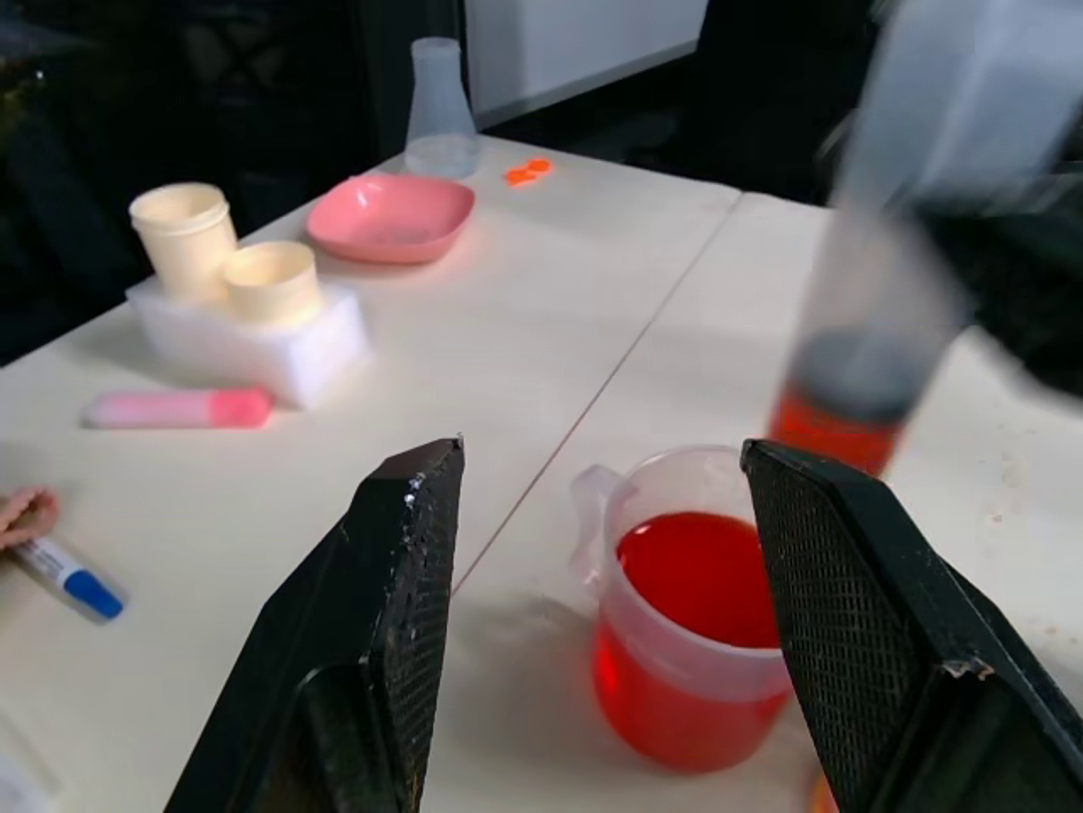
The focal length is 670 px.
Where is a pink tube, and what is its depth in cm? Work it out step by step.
Pixel: (178, 409)
Endpoints: (90, 408), (271, 408)
Span in pixels = 271 - 90 = 181 px
Actual span ≈ 13.2 cm
Depth = focal length * actual span / span in pixels = 670 * 13.2 / 181 = 48.9 cm
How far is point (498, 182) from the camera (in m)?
0.76
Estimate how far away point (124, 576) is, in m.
0.37
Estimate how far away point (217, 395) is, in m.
0.47
